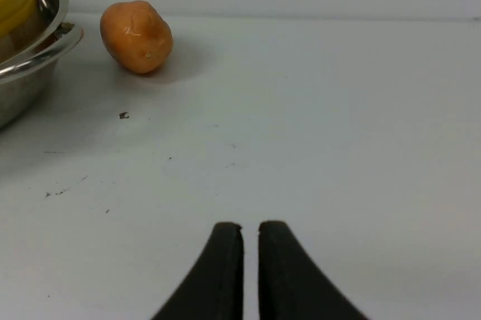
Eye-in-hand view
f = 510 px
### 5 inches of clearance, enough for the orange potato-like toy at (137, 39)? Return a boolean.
True

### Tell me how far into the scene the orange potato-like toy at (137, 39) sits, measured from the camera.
442 millimetres

